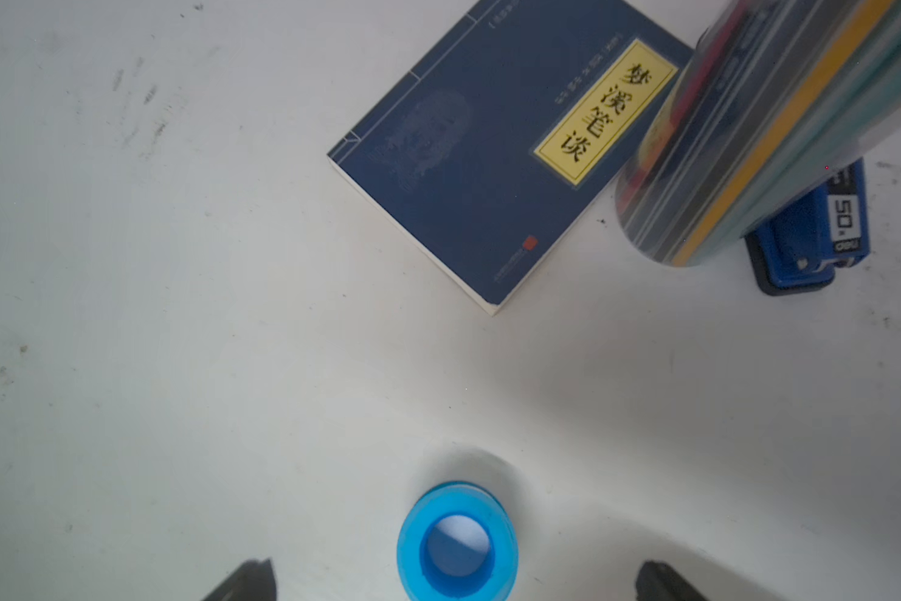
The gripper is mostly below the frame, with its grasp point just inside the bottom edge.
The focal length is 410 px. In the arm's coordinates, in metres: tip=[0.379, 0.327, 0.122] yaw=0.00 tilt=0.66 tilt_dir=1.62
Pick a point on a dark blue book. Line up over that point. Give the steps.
Dark blue book: at (490, 173)
Going straight down, the gripper lands at: (455, 515)
Error right in the picture ≈ 0.019 m
Error up in the picture ≈ 0.167 m
Picture right, in the arm's axes = (cos(yaw), sin(yaw)) = (cos(0.00), sin(0.00)) = (1.000, 0.000)
Picture up, in the arm's axes = (-sin(yaw), cos(yaw)) = (0.000, 1.000)
Move = error right * picture right + error up * picture up = 0.019 * (1.000, 0.000) + 0.167 * (0.000, 1.000) = (0.019, 0.167) m
New position = tip + move = (0.379, 0.327) + (0.019, 0.167) = (0.398, 0.494) m
Distance to move = sqrt(0.019^2 + 0.167^2) = 0.168 m
Already lined up (within 0.02 m)? 0.168 >= 0.02, so no
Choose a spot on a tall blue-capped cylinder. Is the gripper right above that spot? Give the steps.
Tall blue-capped cylinder: at (774, 116)
Going straight down, the gripper lands at: (455, 515)
Error right in the picture ≈ 0.102 m
Error up in the picture ≈ 0.126 m
Picture right, in the arm's axes = (cos(yaw), sin(yaw)) = (cos(0.00), sin(0.00)) = (1.000, 0.000)
Picture up, in the arm's axes = (-sin(yaw), cos(yaw)) = (0.000, 1.000)
Move = error right * picture right + error up * picture up = 0.102 * (1.000, 0.000) + 0.126 * (0.000, 1.000) = (0.102, 0.126) m
New position = tip + move = (0.379, 0.327) + (0.102, 0.126) = (0.481, 0.453) m
Distance to move = sqrt(0.102^2 + 0.126^2) = 0.162 m
Lined up (within 0.02 m)? 0.162 >= 0.02, so no
